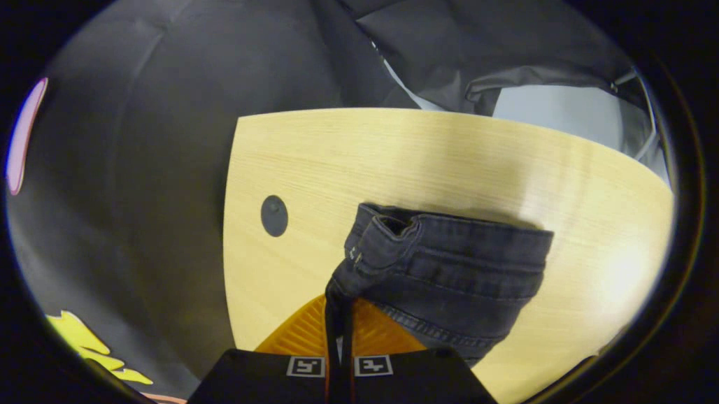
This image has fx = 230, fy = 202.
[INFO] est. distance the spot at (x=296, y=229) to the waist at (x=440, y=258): 6.6 inches
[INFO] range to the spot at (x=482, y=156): 6.0 inches
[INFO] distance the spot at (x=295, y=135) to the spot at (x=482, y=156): 8.0 inches
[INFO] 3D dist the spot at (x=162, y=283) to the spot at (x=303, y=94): 17.4 inches
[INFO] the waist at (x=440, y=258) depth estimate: 6.0 inches
